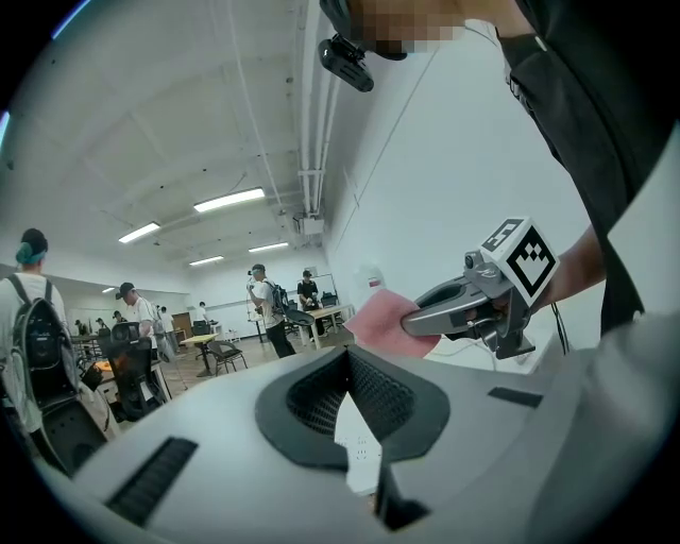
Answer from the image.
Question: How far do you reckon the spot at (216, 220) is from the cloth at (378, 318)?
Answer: About 4686 mm.

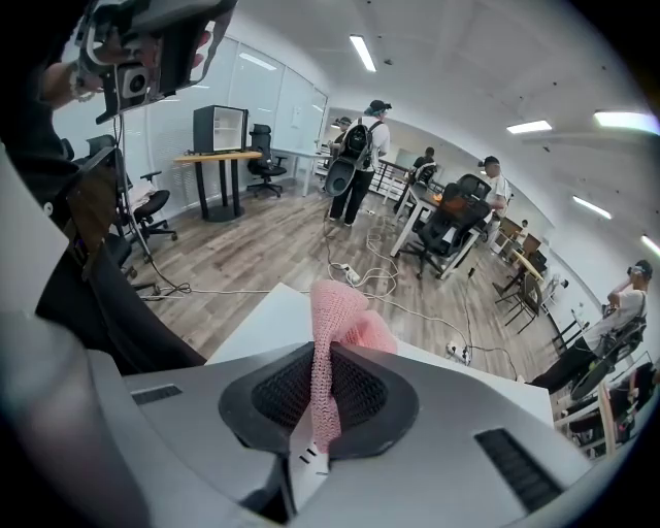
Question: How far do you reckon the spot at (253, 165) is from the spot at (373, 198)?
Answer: About 2948 mm.

